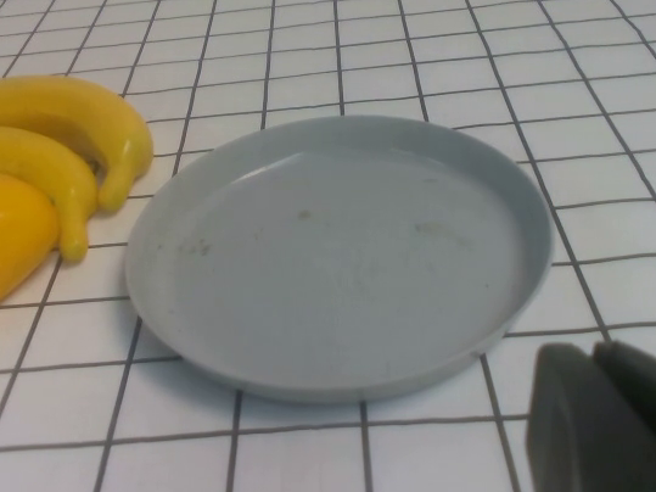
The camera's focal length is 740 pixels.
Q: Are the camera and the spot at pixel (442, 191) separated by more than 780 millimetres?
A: No.
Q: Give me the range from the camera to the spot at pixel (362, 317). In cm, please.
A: I'd say 31.8 centimetres.
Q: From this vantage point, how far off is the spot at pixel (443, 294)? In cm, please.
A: 32.4 centimetres.
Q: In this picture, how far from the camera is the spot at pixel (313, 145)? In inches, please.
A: Roughly 16.3 inches from the viewpoint.
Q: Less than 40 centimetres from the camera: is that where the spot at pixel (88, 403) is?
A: Yes.
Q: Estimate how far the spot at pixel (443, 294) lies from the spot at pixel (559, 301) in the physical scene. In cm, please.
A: It comes to 4.8 centimetres.
